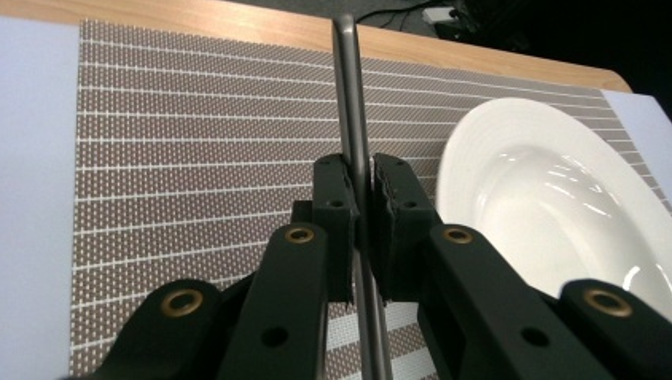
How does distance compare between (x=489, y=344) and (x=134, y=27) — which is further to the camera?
(x=134, y=27)

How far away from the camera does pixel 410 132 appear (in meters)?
0.214

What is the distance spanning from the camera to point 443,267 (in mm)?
68

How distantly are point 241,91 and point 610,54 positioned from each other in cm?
135.2

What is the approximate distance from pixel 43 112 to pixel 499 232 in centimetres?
22.7

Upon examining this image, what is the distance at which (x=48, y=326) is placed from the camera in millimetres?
110

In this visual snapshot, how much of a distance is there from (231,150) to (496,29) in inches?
61.10

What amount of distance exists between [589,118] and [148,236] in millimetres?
373

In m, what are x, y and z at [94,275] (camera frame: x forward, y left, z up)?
(0.120, 0.084, -0.030)

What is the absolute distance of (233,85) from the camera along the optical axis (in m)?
0.175

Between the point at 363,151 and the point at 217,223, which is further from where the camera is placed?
the point at 217,223

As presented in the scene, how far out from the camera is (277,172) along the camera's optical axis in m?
0.165

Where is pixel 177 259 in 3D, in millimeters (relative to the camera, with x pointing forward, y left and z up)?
(133, 61, -27)

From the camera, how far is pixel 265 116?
17.6 cm

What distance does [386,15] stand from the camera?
55.28 inches

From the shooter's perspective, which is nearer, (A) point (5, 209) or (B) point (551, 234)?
(A) point (5, 209)

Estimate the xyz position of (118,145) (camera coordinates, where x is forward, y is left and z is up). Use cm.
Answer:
(14.1, 8.9, 1.8)

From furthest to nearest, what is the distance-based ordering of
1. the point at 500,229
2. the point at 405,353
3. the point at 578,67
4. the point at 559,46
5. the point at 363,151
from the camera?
the point at 559,46 → the point at 578,67 → the point at 500,229 → the point at 405,353 → the point at 363,151

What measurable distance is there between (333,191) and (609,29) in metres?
1.437

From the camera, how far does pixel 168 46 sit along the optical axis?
0.555 ft

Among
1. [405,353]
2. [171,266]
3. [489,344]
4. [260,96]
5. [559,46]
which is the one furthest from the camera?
[559,46]

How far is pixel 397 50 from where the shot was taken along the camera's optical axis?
0.262m

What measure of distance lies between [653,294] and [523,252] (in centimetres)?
9.2
